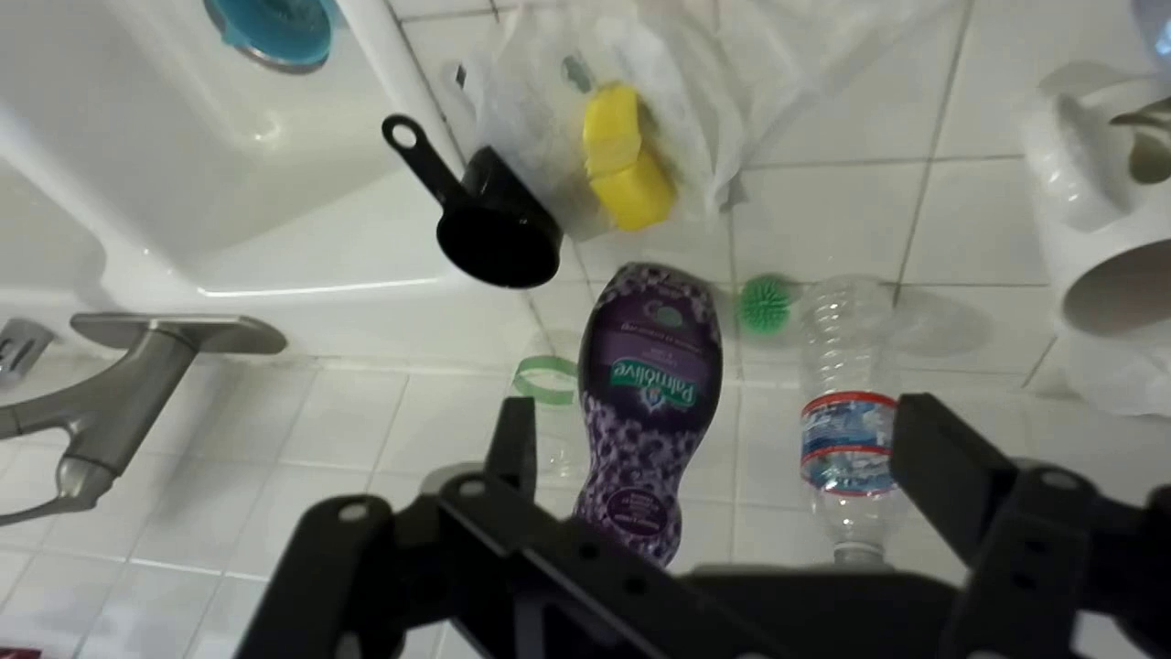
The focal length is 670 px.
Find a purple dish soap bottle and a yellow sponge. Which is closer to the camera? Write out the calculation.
Purple dish soap bottle: pixel (652, 366), depth ≈ 44.2 cm
Yellow sponge: pixel (632, 160), depth ≈ 36.7 cm
Compare the depths: 36.7 < 44.2
Answer: yellow sponge
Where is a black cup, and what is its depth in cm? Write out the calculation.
Position in the image: (498, 246)
Endpoints: (436, 227), (506, 164)
Size in the image = √((506 − 436)² + (227 − 164)²) = 94 px
Physical size ≈ 5.5 cm
Depth = focal length × physical size / size in the image = 670 × 5.5 / 94 = 39.2 cm
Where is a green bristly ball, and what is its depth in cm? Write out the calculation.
Position in the image: (764, 303)
Endpoints: (762, 334), (767, 274)
Size in the image = √((767 − 762)² + (334 − 274)²) = 60 px
Physical size ≈ 4.3 cm
Depth = focal length × physical size / size in the image = 670 × 4.3 / 60 = 48.0 cm
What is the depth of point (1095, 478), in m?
0.488
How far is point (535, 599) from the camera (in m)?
0.094
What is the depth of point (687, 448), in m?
0.431
